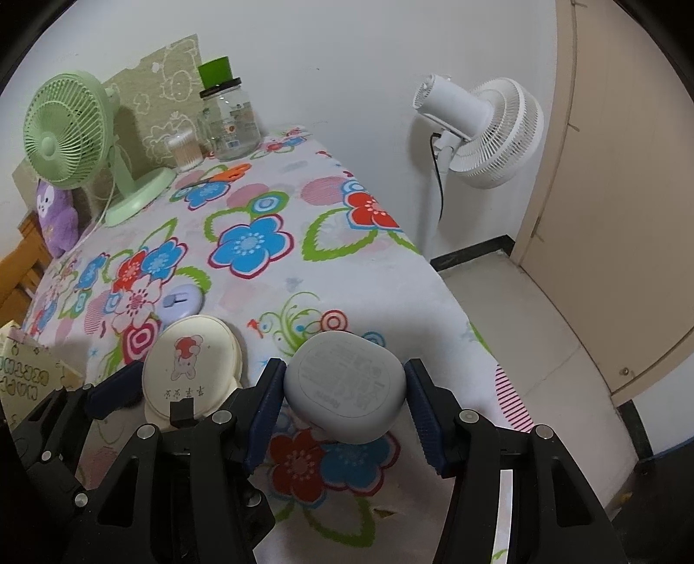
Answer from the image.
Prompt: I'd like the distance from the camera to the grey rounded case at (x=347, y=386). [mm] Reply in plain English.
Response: I'd estimate 103 millimeters.

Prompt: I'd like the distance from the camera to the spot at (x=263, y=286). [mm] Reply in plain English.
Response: I'd estimate 195 millimeters.

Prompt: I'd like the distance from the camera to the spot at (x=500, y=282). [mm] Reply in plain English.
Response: I'd estimate 1072 millimeters.

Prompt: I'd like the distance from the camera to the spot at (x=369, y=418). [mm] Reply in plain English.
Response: I'd estimate 95 millimeters.

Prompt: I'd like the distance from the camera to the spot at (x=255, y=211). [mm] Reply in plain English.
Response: I'd estimate 263 millimeters.

